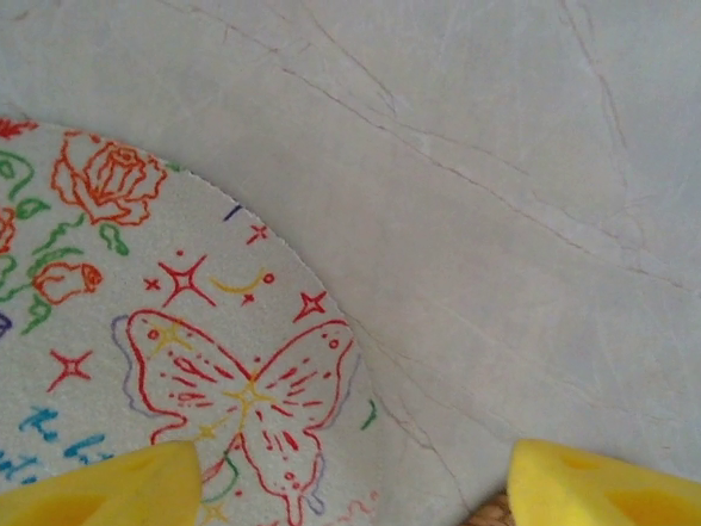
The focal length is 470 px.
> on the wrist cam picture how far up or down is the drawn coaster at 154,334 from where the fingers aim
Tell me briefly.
Offset is 1.8cm up.
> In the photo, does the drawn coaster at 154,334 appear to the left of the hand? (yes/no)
yes
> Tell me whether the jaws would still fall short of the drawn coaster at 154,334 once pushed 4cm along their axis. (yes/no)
no
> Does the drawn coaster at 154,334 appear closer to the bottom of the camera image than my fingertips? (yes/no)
No.
